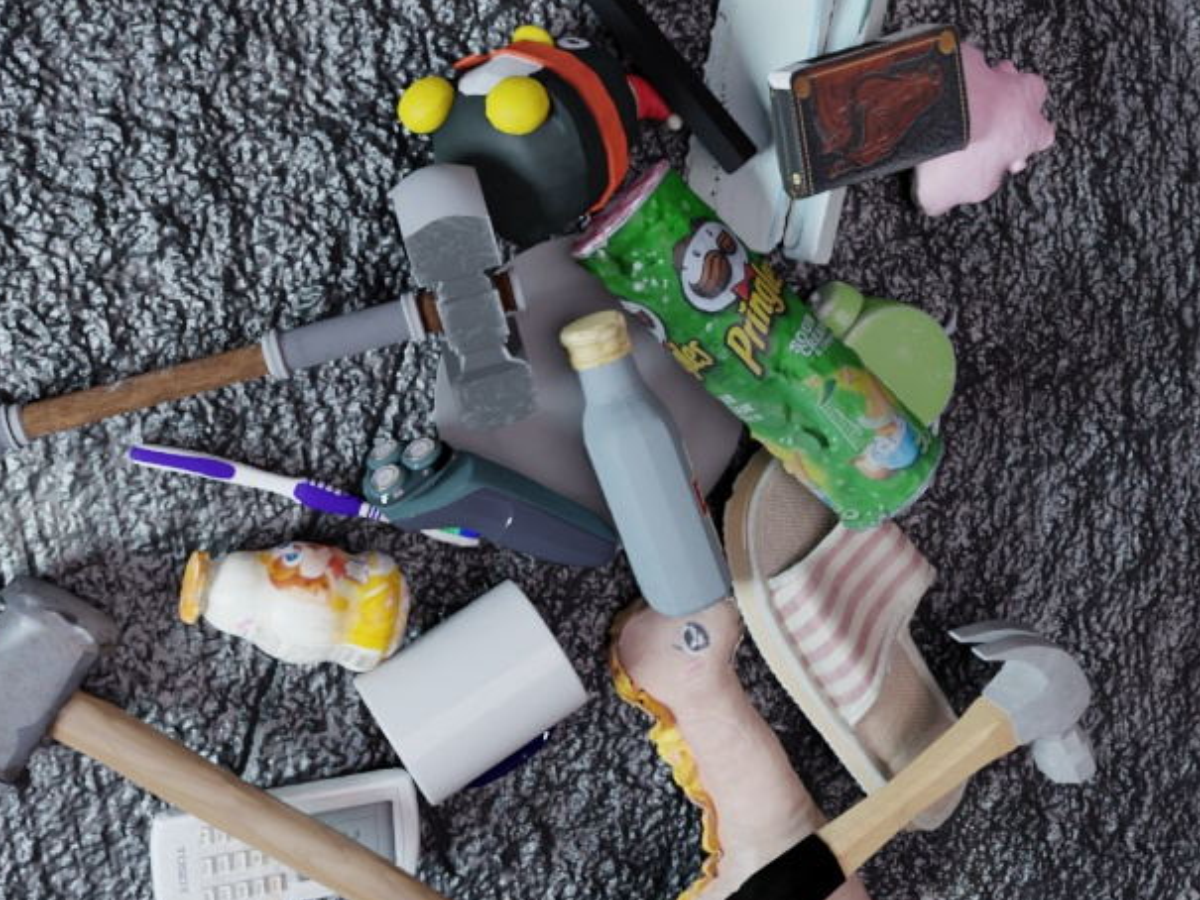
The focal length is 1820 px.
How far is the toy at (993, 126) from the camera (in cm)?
104.2
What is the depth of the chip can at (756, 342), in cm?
96.9
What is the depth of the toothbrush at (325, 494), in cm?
94.7
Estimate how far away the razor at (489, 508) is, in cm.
95.9
